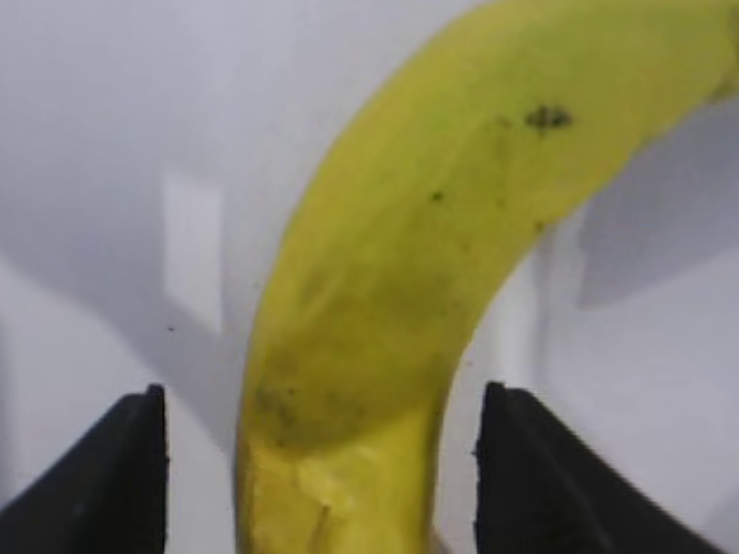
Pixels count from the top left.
<question>Of the banana at (427, 231) and the spot at (25, 193), which sits deeper in the scene? Answer in JSON.</question>
<answer>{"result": "spot at (25, 193)"}</answer>
<question>Who's farther from the camera here, the spot at (154, 119) or the spot at (381, 491)? Answer in JSON.</question>
<answer>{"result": "spot at (154, 119)"}</answer>
<question>I need the depth offset of the spot at (58, 219) relative to the spot at (673, 58), please. In centimetres, please. Answer in JSON.</question>
<answer>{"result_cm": 4.0}</answer>
<question>Distance of the spot at (13, 423) from the lens? In centimetres, please. Answer in JSON.</question>
<answer>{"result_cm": 15.9}</answer>
<question>How far off is the spot at (673, 58) from the banana at (427, 231)? In centimetres, please. Answer in JSON.</question>
<answer>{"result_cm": 3.9}</answer>
<question>i need the depth for the spot at (77, 105)
In centimetres, please. Answer in JSON.</question>
<answer>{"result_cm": 14.9}</answer>
<question>Calculate the distance from the spot at (25, 193) to the spot at (58, 219). In centimetres, please. Answer in JSON.</question>
<answer>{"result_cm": 0.8}</answer>
